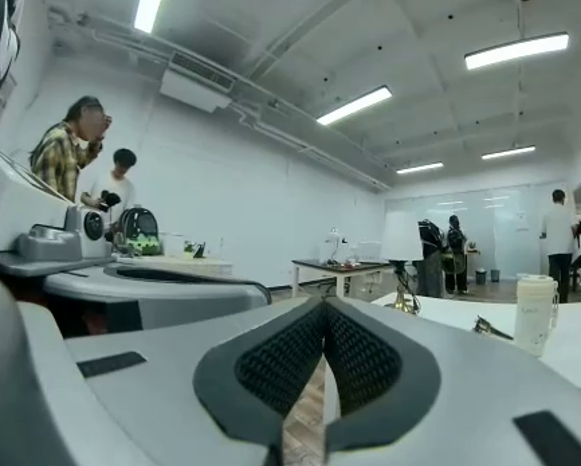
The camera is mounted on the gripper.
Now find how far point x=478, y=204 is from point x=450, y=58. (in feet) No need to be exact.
Roughly 12ft

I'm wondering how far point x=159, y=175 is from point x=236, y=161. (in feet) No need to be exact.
Roughly 4ft

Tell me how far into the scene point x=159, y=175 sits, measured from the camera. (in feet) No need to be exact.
Roughly 9ft

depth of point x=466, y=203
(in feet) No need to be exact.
Roughly 13ft

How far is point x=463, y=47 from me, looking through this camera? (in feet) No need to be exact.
Roughly 4ft

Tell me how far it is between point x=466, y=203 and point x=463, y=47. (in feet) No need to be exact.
Roughly 13ft

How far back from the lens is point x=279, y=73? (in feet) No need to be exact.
Roughly 8ft

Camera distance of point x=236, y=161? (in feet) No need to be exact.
Roughly 11ft

